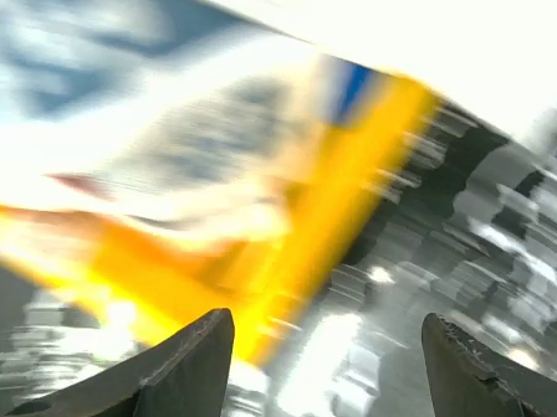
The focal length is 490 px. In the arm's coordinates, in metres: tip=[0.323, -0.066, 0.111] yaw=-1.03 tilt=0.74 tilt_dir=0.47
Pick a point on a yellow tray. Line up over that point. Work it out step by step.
Yellow tray: pixel (264, 281)
Spot straight below the gripper: (316, 279)
Gap right in the image ≈ -0.024 m
Gap up in the image ≈ 0.005 m
Image right, in the arm's axes = (cos(yaw), sin(yaw)) = (cos(-1.03), sin(-1.03)) = (0.515, -0.857)
Image up, in the arm's axes = (-sin(yaw), cos(yaw)) = (0.857, 0.515)
Move = gap right × image right + gap up × image up = -0.024 × (0.515, -0.857) + 0.005 × (0.857, 0.515) = (-0.008, 0.023) m
Target = tip + move = (0.323, -0.066) + (-0.008, 0.023) = (0.315, -0.043) m
Length of the move = √((-0.008)² + 0.023²) = 0.024 m
Lined up before the move (within 0.02 m)? 0.024 ≥ 0.02, so no
